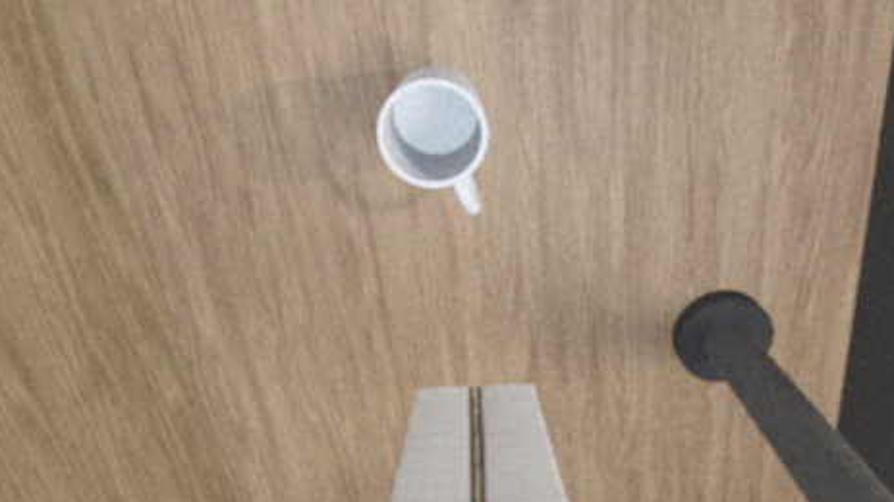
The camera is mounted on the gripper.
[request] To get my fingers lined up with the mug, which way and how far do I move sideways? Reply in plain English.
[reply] Something like 0.025 m left.
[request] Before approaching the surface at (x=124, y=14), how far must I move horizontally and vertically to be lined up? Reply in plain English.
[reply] 0.241 m left and 0.057 m up to line up with the surface at (x=124, y=14).
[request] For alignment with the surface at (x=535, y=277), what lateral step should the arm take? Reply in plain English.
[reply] Close to 0.057 m right.
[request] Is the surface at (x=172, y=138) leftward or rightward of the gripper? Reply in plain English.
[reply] Going by the photo, left.
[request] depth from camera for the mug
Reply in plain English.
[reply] Looks like 0.455 m.
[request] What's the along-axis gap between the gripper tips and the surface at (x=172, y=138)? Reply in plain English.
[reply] Close to 0.366 m.
